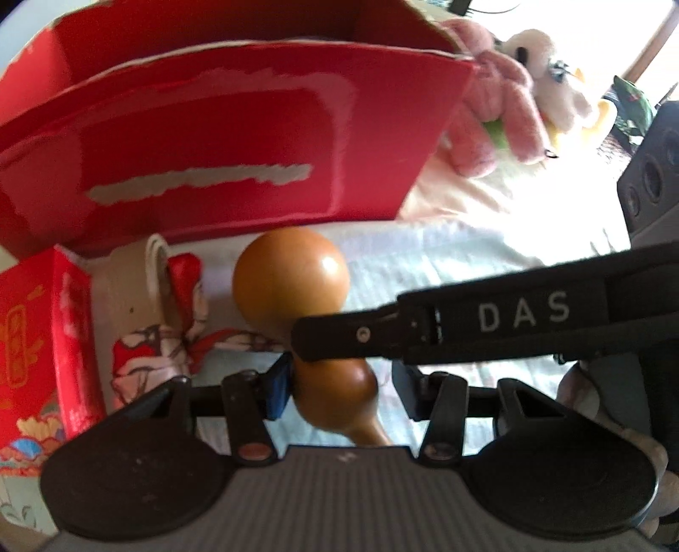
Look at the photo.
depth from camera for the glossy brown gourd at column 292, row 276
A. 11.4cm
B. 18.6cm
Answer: A. 11.4cm
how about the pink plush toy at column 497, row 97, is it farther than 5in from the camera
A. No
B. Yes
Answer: B. Yes
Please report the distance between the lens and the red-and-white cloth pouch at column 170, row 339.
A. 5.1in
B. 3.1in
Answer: A. 5.1in
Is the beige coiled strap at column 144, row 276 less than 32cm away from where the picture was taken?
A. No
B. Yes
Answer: B. Yes
